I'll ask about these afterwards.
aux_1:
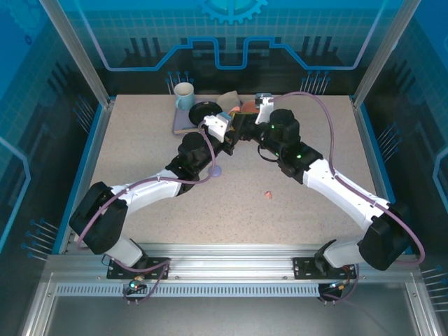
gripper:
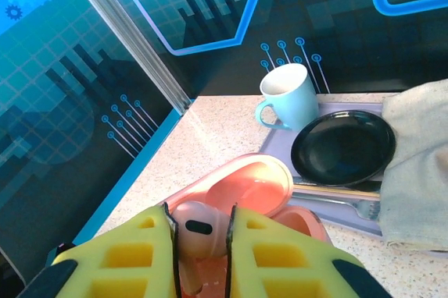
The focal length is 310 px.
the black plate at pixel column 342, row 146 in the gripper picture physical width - 14.8 cm.
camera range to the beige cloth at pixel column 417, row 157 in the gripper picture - 36.5 cm.
